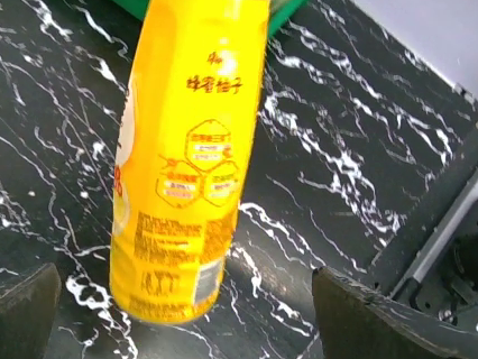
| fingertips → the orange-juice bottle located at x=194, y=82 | 0.079 m. |
